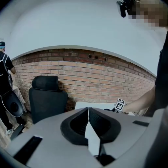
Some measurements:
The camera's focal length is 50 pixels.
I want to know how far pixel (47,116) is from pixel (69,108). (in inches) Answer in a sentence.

Measured point to point, pixel (47,116) and pixel (69,108) are 14.6 inches apart.

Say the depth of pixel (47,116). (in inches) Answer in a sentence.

From the viewpoint of this photo, pixel (47,116) is 17.0 inches away.

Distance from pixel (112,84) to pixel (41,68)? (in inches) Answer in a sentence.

As the crow flies, pixel (41,68) to pixel (112,84) is 41.1 inches.

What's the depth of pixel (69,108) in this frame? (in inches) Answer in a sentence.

From the lens, pixel (69,108) is about 29.8 inches away.

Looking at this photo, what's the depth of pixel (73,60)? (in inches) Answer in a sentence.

From the lens, pixel (73,60) is about 22.4 inches away.

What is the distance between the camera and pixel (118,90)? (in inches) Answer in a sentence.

Seen from the camera, pixel (118,90) lies at a depth of 26.1 inches.

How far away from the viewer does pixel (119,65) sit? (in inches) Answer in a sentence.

The depth of pixel (119,65) is 22.3 inches.

